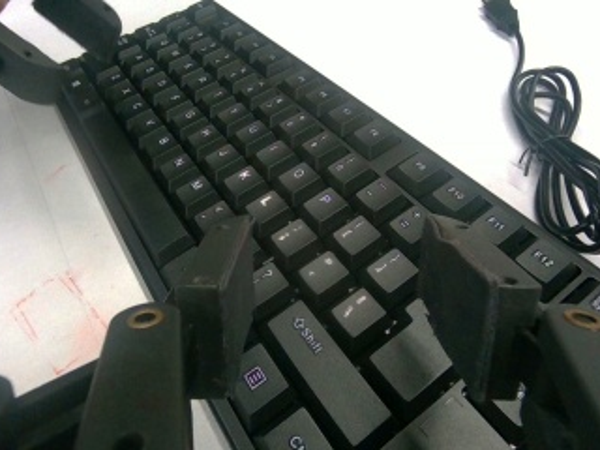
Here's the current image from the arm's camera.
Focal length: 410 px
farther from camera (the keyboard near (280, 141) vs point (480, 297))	keyboard near (280, 141)
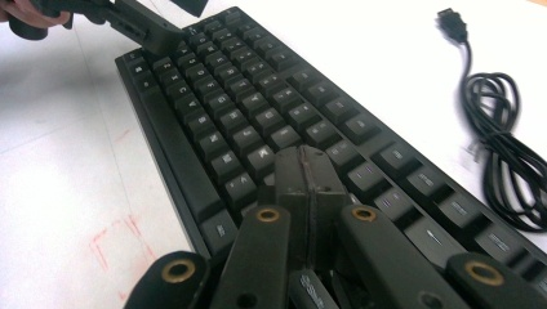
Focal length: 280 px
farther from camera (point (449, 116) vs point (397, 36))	point (397, 36)
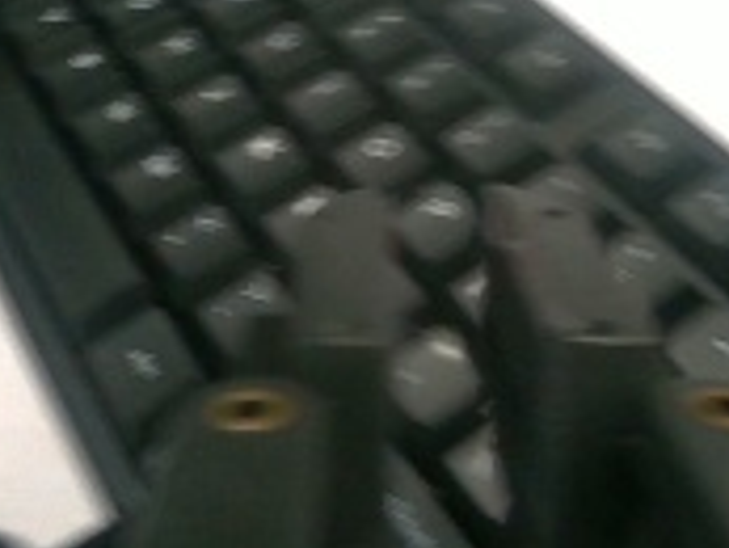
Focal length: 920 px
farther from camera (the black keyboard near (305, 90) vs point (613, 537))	black keyboard near (305, 90)
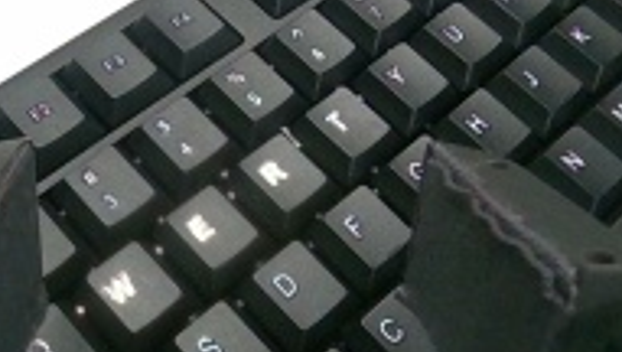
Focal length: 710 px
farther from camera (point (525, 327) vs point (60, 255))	point (60, 255)
